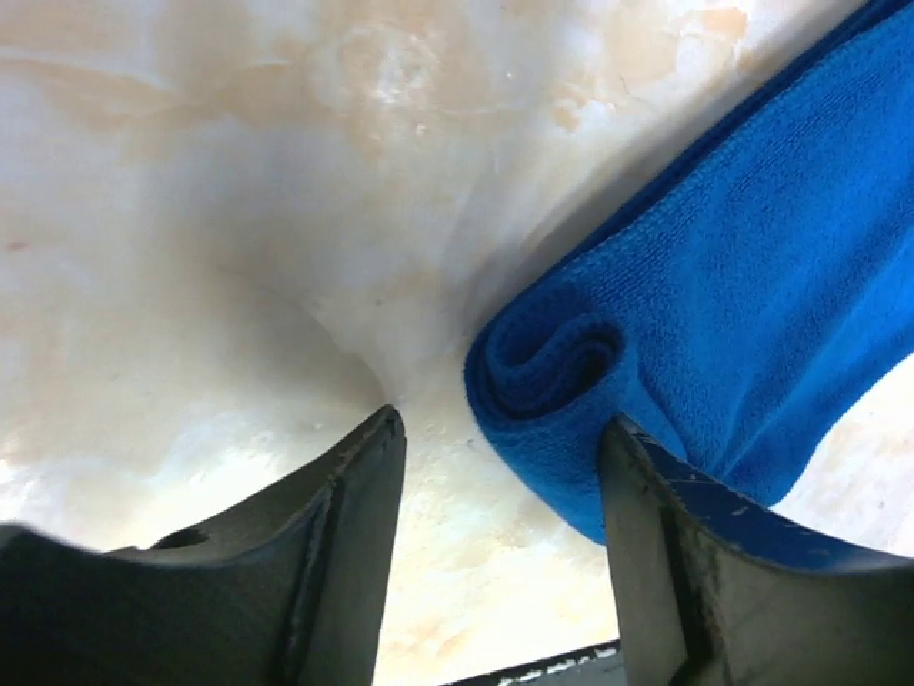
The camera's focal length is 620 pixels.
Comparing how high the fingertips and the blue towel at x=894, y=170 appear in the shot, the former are lower.
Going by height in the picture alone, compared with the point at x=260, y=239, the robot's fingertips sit lower.
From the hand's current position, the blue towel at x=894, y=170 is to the right.
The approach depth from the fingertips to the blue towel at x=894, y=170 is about 7.3 cm.
